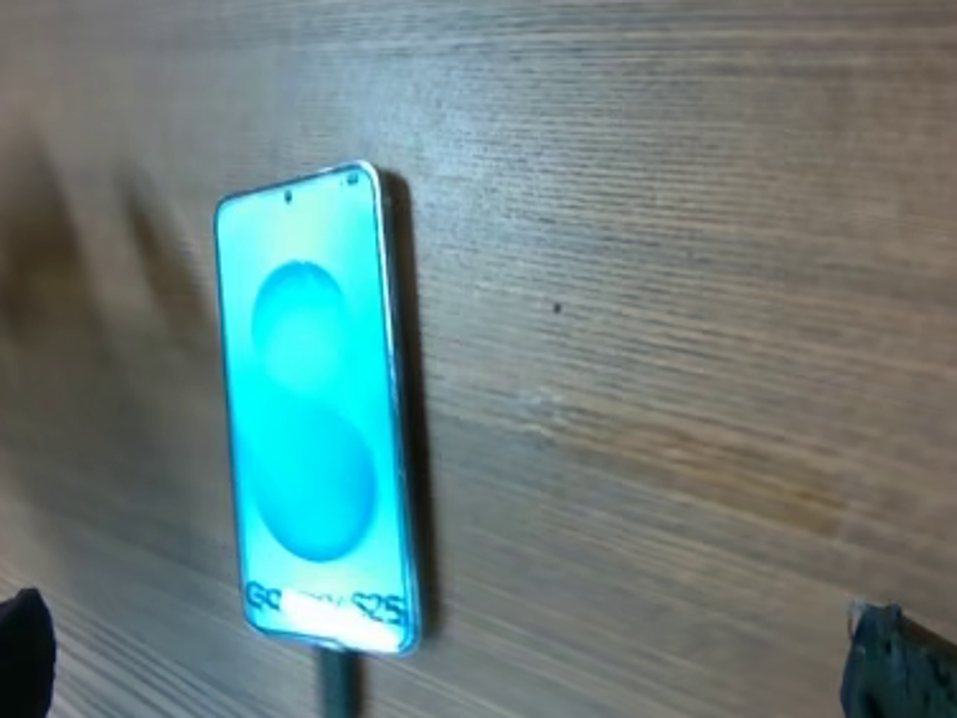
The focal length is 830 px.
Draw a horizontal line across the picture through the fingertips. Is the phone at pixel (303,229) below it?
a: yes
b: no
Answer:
b
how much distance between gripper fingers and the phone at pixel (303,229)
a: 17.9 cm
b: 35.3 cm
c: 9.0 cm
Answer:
a
